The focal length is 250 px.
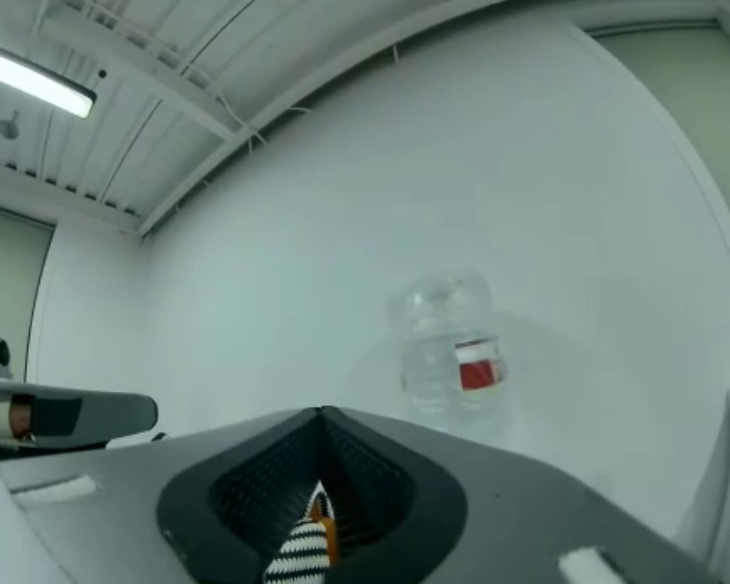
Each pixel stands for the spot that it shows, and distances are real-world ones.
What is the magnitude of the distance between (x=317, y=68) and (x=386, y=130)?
647 mm

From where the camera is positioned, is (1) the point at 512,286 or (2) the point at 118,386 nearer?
(1) the point at 512,286

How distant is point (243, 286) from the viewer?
1.33 metres

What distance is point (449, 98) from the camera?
39.10 inches

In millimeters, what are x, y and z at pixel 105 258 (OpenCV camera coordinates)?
(-2782, -356, 1890)

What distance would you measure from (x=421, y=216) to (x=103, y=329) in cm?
302.4

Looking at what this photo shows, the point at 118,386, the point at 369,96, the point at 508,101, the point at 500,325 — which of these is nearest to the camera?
the point at 500,325

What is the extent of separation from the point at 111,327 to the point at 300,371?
8.006ft

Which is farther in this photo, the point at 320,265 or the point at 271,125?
the point at 271,125

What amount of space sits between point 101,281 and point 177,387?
167.6cm

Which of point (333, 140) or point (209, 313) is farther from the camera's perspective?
point (209, 313)

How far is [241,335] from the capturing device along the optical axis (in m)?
1.25

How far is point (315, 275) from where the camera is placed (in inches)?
43.86

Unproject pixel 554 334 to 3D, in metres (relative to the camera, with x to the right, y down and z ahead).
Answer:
(0.561, 0.124, 0.680)

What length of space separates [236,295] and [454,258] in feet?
3.82

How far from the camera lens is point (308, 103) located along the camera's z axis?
1446 millimetres

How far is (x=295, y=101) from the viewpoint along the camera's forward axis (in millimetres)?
1340

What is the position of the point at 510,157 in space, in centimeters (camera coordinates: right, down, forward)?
(55.3, -48.8, 83.6)

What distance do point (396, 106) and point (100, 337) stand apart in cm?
318.7

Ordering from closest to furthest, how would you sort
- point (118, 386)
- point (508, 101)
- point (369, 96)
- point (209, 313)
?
point (508, 101) < point (369, 96) < point (209, 313) < point (118, 386)

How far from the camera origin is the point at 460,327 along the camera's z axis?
0.55 m

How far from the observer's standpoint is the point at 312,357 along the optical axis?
102.8cm

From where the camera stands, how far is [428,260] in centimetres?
90.5
